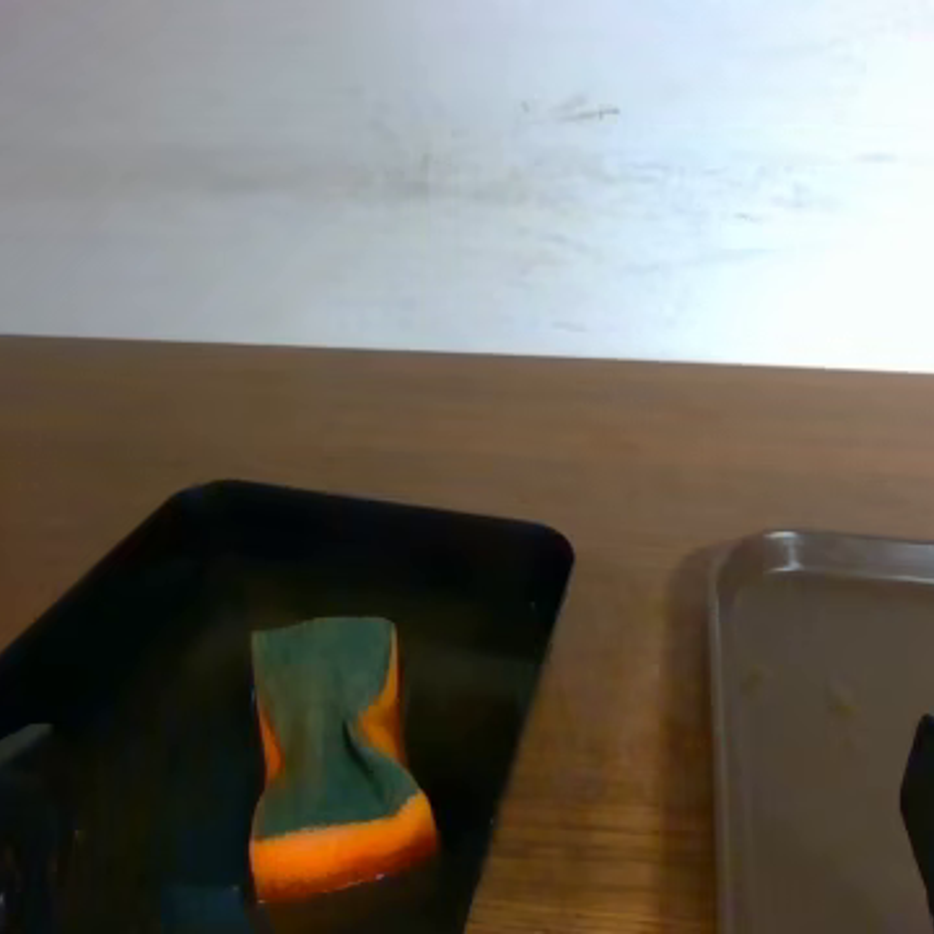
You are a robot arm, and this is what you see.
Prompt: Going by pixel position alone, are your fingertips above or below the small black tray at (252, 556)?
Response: Below.

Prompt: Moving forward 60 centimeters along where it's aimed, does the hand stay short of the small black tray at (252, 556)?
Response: No.

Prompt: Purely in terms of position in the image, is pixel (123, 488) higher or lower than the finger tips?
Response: Higher.

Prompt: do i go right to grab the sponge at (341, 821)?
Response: No.

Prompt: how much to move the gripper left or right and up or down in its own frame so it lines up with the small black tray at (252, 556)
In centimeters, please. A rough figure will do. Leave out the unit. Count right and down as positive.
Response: [-12, 14]

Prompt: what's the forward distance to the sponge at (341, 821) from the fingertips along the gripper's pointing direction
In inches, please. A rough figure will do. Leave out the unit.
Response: 4

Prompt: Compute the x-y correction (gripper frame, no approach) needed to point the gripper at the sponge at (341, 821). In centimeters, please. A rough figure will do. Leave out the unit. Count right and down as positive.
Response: [-5, 13]

